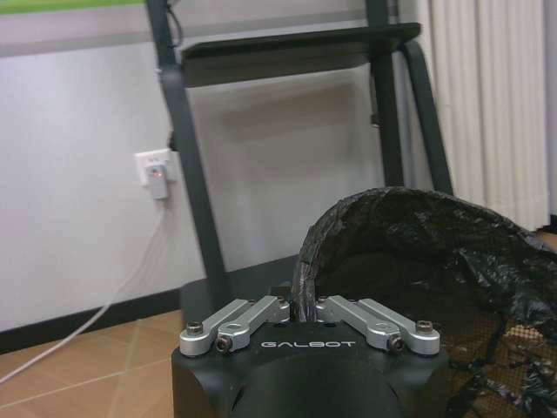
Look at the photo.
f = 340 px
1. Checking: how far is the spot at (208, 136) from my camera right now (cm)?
88.7cm
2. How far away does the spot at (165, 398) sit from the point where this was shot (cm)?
60.9cm
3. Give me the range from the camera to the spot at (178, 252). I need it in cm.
92.1cm
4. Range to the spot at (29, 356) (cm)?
82.2cm
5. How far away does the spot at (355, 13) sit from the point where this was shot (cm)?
92.2cm
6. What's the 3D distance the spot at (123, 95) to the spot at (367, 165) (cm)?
67.9cm
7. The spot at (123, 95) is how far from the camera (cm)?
82.3cm
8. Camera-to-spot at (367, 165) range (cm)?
100.8cm
